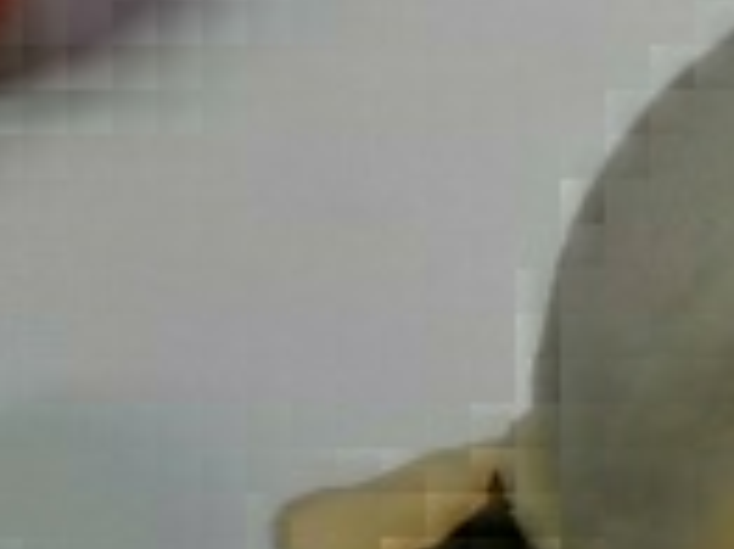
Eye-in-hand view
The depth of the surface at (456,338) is 53.0 centimeters.
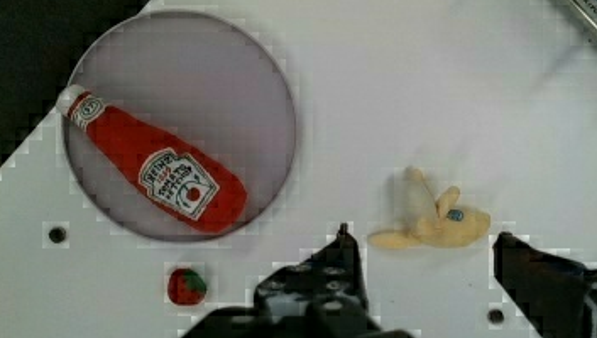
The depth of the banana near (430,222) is 57.1 centimeters.
